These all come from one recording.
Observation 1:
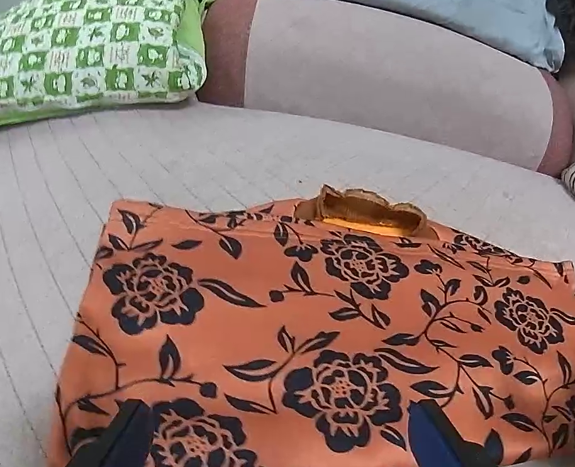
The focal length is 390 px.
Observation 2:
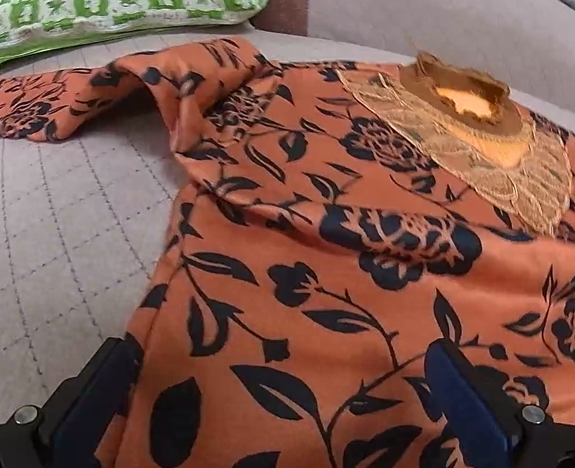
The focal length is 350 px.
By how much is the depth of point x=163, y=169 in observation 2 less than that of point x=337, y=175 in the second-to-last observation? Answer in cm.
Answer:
27.9 cm.
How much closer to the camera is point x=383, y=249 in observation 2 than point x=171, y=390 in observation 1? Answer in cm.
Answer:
4.7 cm.
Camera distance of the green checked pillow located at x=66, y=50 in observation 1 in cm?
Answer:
About 45.8 cm.
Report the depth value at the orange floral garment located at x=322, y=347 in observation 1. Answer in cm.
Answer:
About 24.8 cm.
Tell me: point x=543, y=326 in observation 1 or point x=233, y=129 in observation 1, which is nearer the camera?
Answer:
Point x=543, y=326 in observation 1.
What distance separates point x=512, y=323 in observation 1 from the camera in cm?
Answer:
About 29.2 cm.
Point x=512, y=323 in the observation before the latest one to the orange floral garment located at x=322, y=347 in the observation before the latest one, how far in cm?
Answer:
About 18.0 cm.
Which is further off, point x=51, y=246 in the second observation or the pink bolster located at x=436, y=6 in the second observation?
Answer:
The pink bolster located at x=436, y=6 in the second observation.
